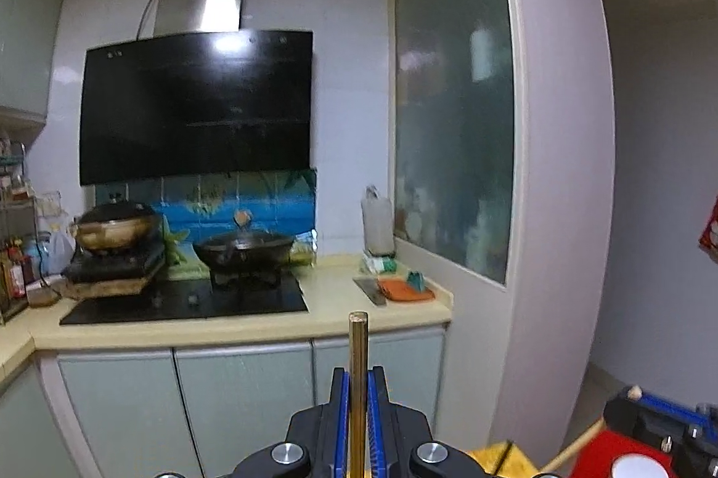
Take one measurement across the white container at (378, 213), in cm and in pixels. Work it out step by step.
Actual size ≈ 26.3 cm
Opposite edges: (375, 187), (381, 255)
Size in pixels = sqrt((381 - 375)^2 + (255 - 187)^2) = 68 px
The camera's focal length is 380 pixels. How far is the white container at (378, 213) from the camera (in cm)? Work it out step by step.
Depth = focal length * actual size / size in pixels = 380 * 26.3 / 68 = 147.0 cm
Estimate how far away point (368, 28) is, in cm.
127.2
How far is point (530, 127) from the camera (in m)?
0.661
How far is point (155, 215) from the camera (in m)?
1.056
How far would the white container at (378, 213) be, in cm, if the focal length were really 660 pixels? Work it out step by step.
Depth = focal length * actual size / size in pixels = 660 * 26.3 / 68 = 255.3 cm
